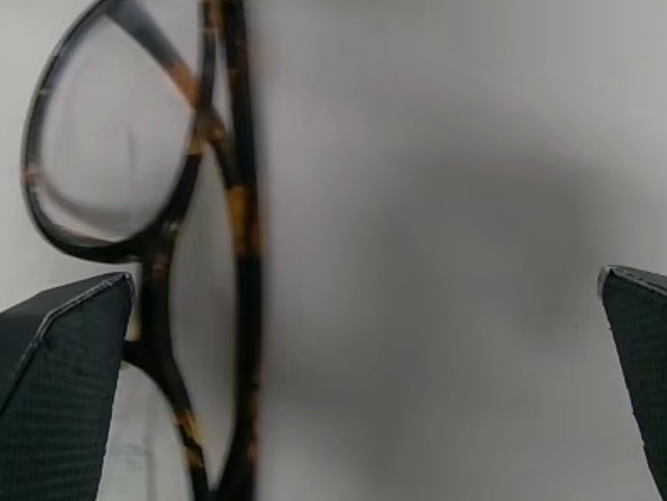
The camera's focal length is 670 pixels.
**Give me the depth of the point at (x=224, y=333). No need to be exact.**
13 cm or so.

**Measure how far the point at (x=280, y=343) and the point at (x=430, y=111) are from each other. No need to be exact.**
roughly 5 cm

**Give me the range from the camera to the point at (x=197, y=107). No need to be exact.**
13 cm.

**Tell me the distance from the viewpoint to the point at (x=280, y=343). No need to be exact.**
It's roughly 13 cm from the lens.

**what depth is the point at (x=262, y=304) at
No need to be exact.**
Looks like 13 cm.

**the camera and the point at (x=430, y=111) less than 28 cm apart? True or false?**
True.

